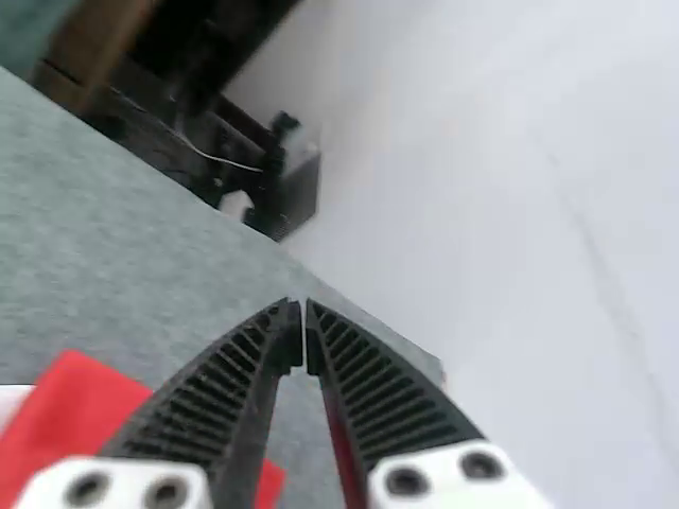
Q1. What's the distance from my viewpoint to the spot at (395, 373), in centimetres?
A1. 10.1 cm

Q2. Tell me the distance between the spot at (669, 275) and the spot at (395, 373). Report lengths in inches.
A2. 20.2 in

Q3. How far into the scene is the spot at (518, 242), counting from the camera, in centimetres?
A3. 67.0 cm

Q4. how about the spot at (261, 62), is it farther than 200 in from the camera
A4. nope

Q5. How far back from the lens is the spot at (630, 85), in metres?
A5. 0.658 m

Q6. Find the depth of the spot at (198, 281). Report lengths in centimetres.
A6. 43.8 cm

